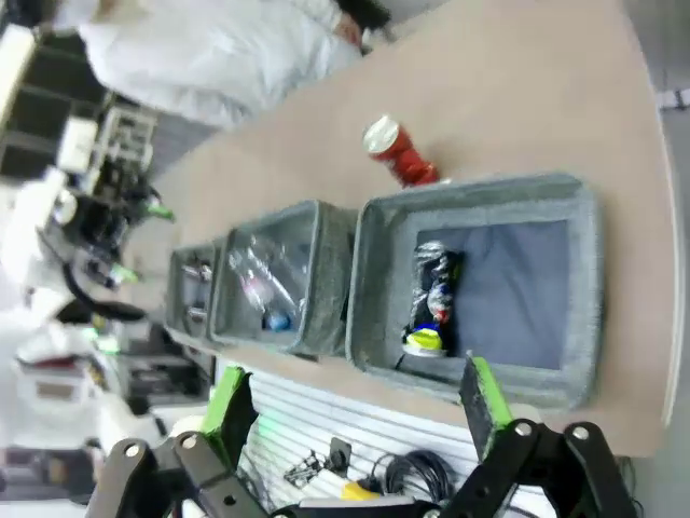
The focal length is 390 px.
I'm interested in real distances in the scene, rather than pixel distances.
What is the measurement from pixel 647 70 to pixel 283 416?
953 millimetres

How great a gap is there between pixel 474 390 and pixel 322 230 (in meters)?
0.412

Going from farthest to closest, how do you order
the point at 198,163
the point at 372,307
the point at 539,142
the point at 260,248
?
the point at 198,163, the point at 260,248, the point at 372,307, the point at 539,142

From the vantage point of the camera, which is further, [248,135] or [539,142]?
[248,135]

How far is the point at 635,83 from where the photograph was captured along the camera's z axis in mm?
320

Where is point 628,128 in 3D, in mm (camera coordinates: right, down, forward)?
(308, -152, 329)

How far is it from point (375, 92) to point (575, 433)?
0.628 metres

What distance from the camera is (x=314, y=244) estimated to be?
509mm

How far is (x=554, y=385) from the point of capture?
1.162 ft

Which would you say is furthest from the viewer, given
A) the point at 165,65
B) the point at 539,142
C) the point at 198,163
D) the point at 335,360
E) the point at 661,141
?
the point at 198,163

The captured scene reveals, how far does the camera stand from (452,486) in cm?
55.0

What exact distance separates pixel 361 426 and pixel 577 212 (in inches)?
21.60

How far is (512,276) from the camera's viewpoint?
0.412 m

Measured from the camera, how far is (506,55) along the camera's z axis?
0.445 metres

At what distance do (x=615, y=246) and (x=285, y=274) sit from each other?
535 millimetres

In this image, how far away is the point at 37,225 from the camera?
1.317ft

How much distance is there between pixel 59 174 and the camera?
40.9cm

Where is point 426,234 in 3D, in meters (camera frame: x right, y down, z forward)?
(0.104, -0.043, 0.501)

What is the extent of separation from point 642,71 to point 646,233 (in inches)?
7.57

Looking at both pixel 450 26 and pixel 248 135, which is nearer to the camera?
pixel 450 26

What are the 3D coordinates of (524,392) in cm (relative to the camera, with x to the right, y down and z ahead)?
(18.9, 13.1, 37.1)

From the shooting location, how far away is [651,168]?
310 millimetres

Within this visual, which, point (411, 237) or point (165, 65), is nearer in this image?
point (411, 237)
